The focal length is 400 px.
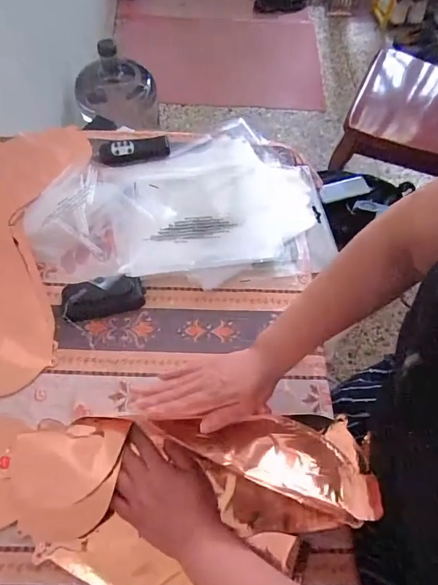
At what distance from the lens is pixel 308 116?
5.474ft

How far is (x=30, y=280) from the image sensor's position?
557mm

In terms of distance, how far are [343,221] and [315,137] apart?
0.882m

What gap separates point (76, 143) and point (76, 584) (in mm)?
605

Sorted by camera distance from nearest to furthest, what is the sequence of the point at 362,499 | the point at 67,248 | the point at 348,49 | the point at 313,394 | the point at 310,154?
the point at 362,499 → the point at 313,394 → the point at 67,248 → the point at 310,154 → the point at 348,49

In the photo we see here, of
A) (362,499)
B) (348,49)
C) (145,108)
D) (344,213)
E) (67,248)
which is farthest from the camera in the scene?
(348,49)

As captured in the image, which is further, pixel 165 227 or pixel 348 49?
pixel 348 49

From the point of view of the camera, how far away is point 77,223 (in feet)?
1.911

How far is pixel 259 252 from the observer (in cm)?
57.9

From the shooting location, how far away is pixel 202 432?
0.447m

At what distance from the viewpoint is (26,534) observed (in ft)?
1.380

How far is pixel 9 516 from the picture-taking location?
43.1cm

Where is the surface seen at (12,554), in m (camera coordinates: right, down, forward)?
(-0.215, 0.272, 0.420)

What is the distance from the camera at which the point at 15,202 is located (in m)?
0.620

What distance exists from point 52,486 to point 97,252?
0.995 feet

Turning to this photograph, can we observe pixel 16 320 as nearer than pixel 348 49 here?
Yes

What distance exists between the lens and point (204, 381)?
1.536ft

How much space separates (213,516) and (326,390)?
0.203 meters

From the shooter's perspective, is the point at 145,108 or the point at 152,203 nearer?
the point at 152,203

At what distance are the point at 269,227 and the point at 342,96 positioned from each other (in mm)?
1448

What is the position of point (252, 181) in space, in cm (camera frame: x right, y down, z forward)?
(5.3, -17.6, 64.0)

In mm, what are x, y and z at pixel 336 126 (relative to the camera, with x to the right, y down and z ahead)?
(476, -674, 1638)

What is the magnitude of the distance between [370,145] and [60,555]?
45.28 inches
